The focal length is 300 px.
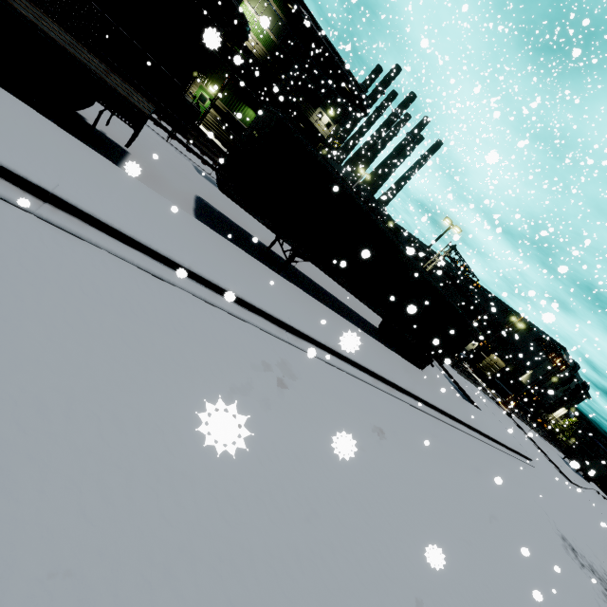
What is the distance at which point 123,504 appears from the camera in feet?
8.38

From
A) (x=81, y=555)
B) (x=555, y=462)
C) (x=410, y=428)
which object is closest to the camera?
(x=81, y=555)

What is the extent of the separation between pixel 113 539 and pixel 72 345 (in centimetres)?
193

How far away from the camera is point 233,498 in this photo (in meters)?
3.30

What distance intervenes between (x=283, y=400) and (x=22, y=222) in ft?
14.9

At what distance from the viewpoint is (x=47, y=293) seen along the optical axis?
3508mm

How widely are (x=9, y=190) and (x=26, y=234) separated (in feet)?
2.87

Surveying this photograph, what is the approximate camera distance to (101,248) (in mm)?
4770

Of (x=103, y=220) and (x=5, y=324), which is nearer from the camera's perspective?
(x=5, y=324)

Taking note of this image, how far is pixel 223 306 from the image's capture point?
607 centimetres

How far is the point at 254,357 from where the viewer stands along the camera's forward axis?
569cm

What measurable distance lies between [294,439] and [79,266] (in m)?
3.98

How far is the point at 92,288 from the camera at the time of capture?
13.3ft

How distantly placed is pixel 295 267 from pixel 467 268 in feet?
91.9

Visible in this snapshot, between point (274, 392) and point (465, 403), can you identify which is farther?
point (465, 403)

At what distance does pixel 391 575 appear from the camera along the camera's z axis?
4.15m

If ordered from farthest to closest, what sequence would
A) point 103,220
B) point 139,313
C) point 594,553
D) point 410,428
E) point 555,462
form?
point 555,462 > point 594,553 > point 410,428 > point 103,220 > point 139,313

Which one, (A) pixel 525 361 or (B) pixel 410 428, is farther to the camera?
(A) pixel 525 361

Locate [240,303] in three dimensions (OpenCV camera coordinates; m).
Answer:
(-1.37, -0.01, 6.60)

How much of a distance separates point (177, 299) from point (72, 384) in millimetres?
2458

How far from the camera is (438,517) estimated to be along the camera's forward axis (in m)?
6.29

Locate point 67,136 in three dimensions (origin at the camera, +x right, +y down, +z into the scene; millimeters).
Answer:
(-4844, -3441, 6238)

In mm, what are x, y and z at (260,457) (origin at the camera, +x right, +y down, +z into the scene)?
(-568, 2028, 3994)
